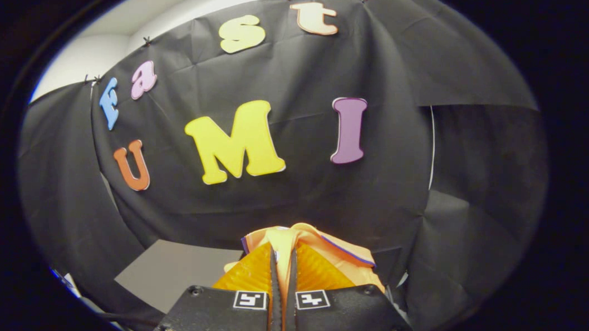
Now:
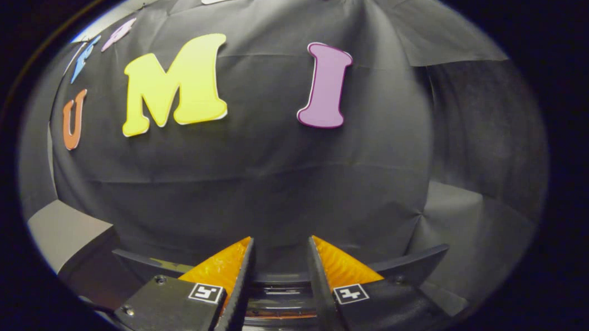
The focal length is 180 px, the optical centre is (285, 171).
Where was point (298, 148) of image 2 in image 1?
[334, 179]
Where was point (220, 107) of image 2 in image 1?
[280, 163]
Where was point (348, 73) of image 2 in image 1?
[365, 116]
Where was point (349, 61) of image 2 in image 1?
[365, 106]
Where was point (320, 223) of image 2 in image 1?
[351, 225]
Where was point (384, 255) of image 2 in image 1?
[398, 245]
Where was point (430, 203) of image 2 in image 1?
[429, 207]
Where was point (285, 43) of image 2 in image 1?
[313, 100]
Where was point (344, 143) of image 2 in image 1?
[365, 169]
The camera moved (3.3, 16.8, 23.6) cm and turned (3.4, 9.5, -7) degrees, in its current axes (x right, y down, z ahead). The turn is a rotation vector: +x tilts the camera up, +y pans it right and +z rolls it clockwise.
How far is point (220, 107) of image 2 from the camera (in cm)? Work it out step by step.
Match in image 1: (280, 163)
Lens distortion: too large to triangulate
Depth by eye ≈ 41.7 cm
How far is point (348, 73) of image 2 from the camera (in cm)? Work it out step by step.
Match in image 1: (365, 116)
Lens distortion: too large to triangulate
Depth by eye ≈ 42.5 cm
